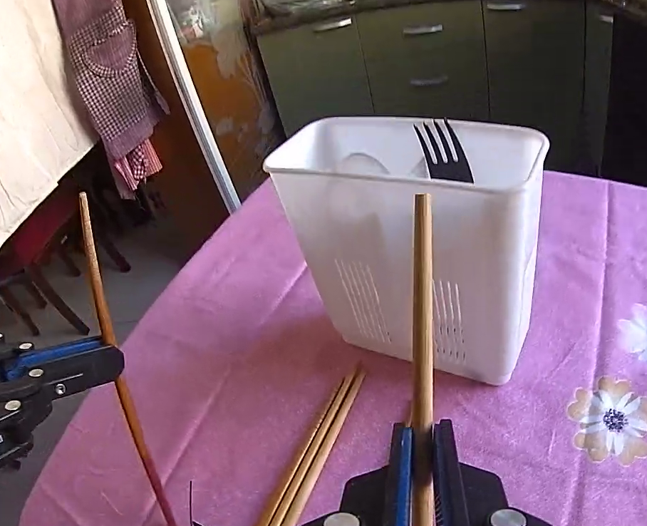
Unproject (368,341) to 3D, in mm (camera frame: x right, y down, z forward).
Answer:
(32, 57, 312)

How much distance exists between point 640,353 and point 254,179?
1.55 metres

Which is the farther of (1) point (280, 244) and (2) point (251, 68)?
(2) point (251, 68)

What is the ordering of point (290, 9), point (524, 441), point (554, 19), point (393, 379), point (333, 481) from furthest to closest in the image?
point (290, 9)
point (554, 19)
point (393, 379)
point (333, 481)
point (524, 441)

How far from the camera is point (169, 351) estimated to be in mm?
392

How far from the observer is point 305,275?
41.3cm

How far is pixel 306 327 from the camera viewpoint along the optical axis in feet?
1.19

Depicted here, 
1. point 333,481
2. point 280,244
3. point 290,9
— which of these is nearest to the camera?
point 333,481

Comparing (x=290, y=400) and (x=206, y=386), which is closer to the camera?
(x=290, y=400)

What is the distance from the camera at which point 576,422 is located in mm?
230

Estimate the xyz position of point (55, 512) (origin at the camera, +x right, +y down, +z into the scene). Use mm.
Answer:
(-253, 199, 291)

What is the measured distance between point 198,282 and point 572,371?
0.37m

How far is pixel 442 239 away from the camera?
0.664 ft

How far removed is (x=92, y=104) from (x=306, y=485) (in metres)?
1.30

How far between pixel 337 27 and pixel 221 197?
0.79 metres

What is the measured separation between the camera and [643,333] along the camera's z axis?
0.26m

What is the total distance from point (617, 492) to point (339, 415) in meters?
0.19

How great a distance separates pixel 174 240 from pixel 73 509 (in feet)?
6.16

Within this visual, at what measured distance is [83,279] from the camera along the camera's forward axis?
213.7 cm

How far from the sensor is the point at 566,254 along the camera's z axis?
340mm

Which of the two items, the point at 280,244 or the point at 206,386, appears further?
the point at 280,244

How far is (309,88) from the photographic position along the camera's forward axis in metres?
1.75

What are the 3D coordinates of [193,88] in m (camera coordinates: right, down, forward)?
(-0.410, -0.533, 1.224)
